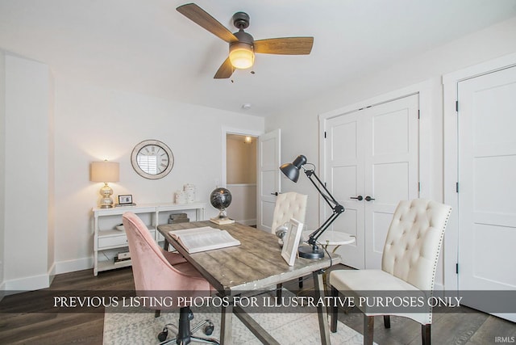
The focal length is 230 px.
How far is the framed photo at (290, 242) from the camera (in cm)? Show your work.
Endpoints: (296, 219), (287, 264)
Actual span ≈ 24.5 cm
Span in pixels = √((296 − 287)² + (264 − 219)²) = 46 px
Distance from the camera = focal length × actual span ÷ span in pixels = 230 × 24.5 ÷ 46 = 122.5 cm
